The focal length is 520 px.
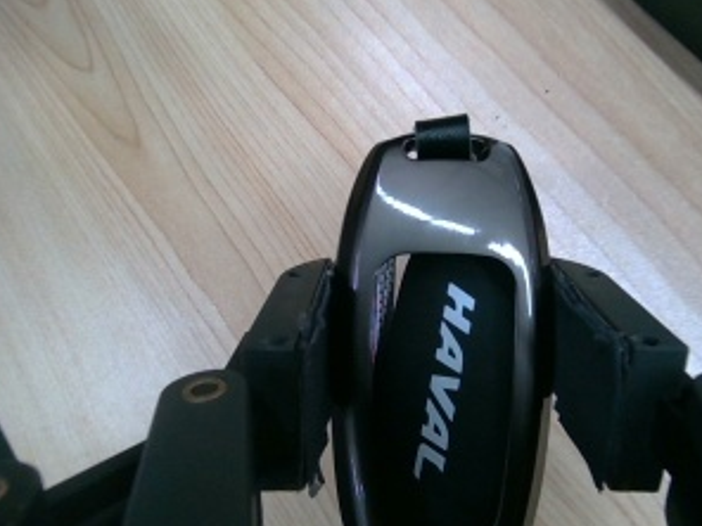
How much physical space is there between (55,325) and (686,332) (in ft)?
0.699

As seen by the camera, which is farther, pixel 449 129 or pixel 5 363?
pixel 5 363

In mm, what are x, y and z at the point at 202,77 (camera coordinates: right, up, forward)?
(-55, 69, 198)

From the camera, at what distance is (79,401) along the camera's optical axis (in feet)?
0.621

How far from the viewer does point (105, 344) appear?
0.624ft

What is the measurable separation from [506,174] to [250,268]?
11.0cm

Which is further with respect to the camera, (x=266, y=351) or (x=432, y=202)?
(x=432, y=202)

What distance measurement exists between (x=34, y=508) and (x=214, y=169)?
14.9 centimetres

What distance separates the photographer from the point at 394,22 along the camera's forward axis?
0.183 m

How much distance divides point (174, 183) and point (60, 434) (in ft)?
0.319

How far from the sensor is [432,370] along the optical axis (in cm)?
8.6

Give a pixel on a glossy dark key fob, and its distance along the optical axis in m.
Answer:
(439, 342), 0.086 m

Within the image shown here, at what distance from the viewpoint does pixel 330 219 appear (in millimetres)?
177

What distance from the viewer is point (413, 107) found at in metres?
0.176

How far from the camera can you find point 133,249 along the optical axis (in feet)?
0.634

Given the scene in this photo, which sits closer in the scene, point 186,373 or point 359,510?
point 359,510

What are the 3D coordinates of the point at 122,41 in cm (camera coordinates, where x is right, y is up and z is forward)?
(-8.8, 8.6, 20.9)

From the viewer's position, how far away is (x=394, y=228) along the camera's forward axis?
9.2 cm
